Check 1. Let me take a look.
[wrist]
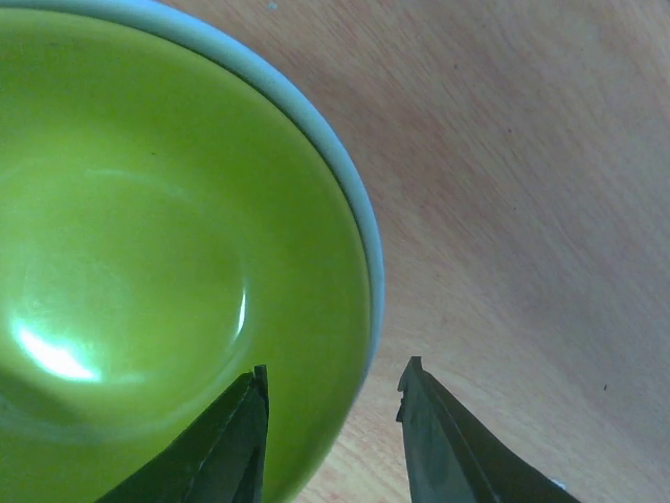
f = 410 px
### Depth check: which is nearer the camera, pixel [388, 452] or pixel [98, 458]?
pixel [98, 458]

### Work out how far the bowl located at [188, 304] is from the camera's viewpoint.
roughly 138 mm

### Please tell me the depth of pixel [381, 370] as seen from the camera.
roughly 177 mm

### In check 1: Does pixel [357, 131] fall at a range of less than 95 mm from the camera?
no

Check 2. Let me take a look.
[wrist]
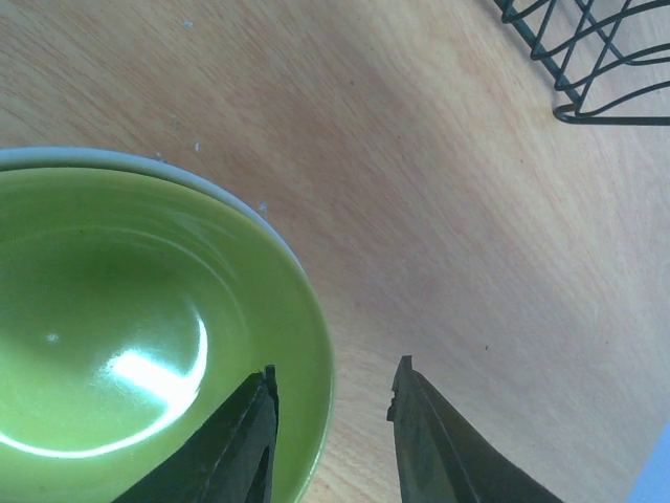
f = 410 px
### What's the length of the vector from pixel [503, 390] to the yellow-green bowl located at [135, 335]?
roughly 247 mm

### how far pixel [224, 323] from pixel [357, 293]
roughly 74 mm

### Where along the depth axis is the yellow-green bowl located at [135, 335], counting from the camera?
roughly 141 mm

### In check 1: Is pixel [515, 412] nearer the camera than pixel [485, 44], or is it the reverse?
pixel [485, 44]

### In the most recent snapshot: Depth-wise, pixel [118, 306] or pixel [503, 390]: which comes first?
pixel [118, 306]

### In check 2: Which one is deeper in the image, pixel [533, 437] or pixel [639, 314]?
pixel [639, 314]

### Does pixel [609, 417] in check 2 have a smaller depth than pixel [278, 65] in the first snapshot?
no

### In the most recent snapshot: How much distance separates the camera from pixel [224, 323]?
roughly 148 mm

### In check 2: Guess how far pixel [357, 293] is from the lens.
roughly 201 mm

